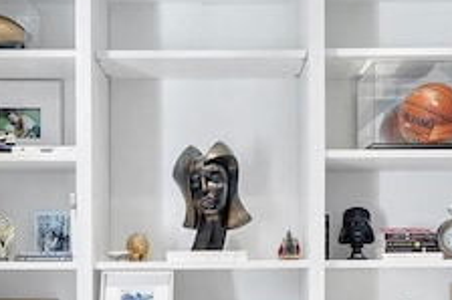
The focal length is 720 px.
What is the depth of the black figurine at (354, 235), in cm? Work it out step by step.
Opposite edges: (356, 206), (356, 259)
Real span ≈ 20.3 cm
Apparent span = 259 - 206 = 53 px
Distance from the camera = focal length × real span / apparent span = 720 × 20.3 / 53 = 275.8 cm
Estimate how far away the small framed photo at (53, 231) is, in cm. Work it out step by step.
Opposite edges: (53, 211), (53, 257)
Real span ≈ 18.4 cm
Apparent span = 257 - 211 = 46 px
Distance from the camera = focal length × real span / apparent span = 720 × 18.4 / 46 = 288.0 cm
